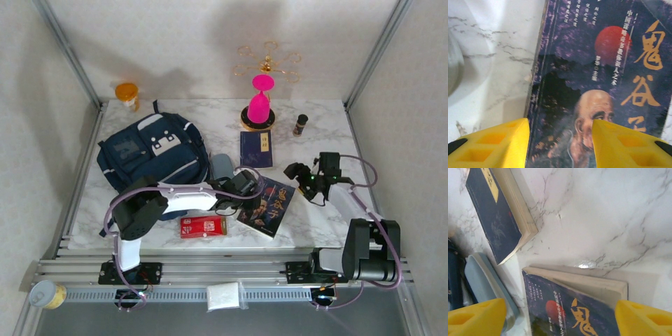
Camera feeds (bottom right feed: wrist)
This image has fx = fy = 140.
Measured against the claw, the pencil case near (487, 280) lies left.
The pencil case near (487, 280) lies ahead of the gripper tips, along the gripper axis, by 0.147 metres.
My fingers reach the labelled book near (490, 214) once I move 0.124 metres to the left, 0.034 metres up and 0.175 metres forward.
